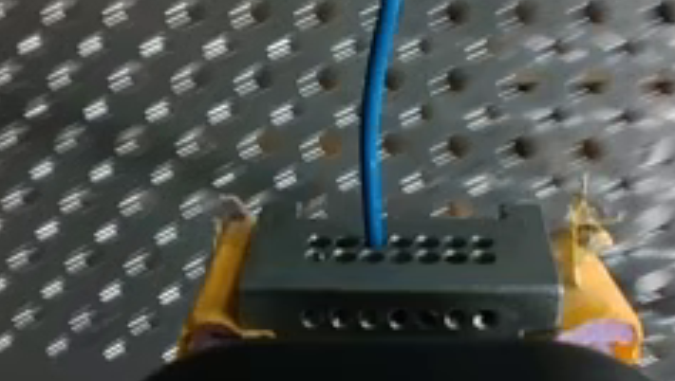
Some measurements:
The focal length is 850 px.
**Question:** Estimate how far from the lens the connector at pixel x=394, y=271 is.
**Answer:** The connector at pixel x=394, y=271 sits about 0.113 metres away.

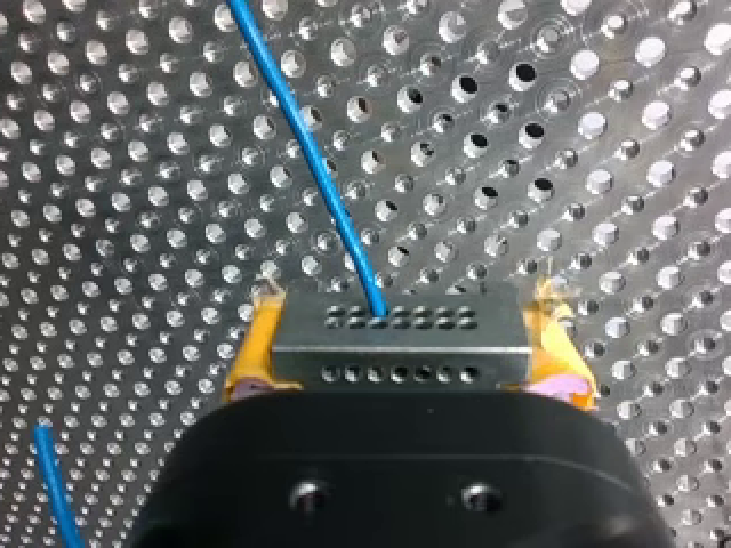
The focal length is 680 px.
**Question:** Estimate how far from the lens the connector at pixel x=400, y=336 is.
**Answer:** The connector at pixel x=400, y=336 sits about 0.116 metres away.

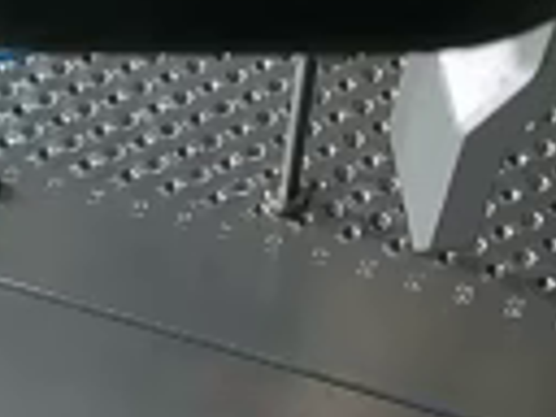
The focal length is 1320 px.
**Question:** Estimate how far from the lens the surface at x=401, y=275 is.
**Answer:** The surface at x=401, y=275 sits about 0.568 metres away.

